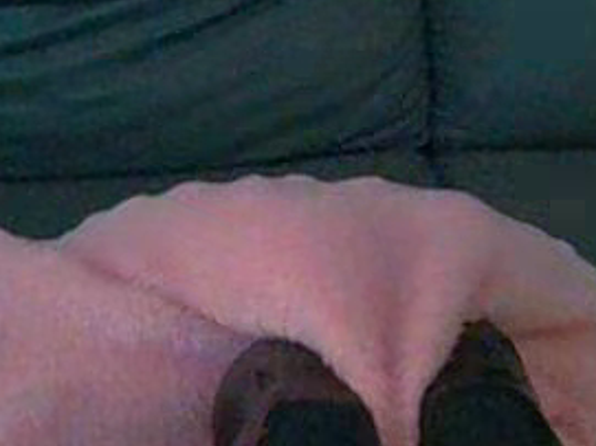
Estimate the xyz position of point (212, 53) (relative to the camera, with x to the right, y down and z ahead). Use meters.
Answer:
(-0.062, -0.121, 0.653)

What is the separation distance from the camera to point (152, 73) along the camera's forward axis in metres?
0.647

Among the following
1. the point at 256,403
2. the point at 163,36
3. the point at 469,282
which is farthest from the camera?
the point at 163,36

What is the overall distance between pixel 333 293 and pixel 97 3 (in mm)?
580

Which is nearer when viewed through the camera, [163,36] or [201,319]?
[201,319]

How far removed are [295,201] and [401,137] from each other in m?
0.605

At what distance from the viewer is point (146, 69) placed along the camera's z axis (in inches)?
25.40

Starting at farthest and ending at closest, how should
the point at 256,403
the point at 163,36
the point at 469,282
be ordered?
the point at 163,36
the point at 469,282
the point at 256,403

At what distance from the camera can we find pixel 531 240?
0.388 ft

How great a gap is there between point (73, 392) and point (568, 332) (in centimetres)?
6.3

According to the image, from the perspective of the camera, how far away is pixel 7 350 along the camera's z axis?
0.366 ft

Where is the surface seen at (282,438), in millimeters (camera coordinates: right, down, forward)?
(-1, 17, 69)

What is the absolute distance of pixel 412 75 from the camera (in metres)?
0.699

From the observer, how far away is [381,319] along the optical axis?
0.087 metres

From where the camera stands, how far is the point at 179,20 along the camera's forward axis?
2.112 ft

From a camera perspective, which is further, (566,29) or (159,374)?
(566,29)

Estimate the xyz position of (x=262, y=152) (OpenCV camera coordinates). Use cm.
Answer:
(-2.6, -5.2, 67.7)

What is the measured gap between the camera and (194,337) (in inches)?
4.15

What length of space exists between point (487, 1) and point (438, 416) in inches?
25.92

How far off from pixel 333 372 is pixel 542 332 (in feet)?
0.130

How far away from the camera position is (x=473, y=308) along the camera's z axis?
3.79 inches

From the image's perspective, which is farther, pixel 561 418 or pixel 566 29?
pixel 566 29

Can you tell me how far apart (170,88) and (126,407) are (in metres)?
0.566
